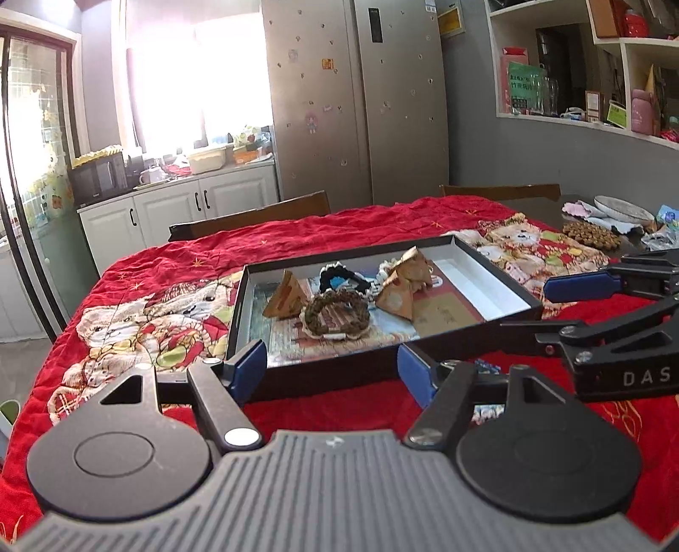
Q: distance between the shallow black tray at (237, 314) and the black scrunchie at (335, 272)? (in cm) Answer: 13.5
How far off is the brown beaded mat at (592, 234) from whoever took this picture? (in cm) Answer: 54.4
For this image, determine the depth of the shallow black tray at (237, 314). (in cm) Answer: 33.9
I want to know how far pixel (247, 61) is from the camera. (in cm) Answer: 179.7
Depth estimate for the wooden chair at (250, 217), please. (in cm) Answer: 87.4
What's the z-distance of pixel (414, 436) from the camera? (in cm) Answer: 6.0
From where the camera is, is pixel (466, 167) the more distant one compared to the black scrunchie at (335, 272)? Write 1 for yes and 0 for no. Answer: 1
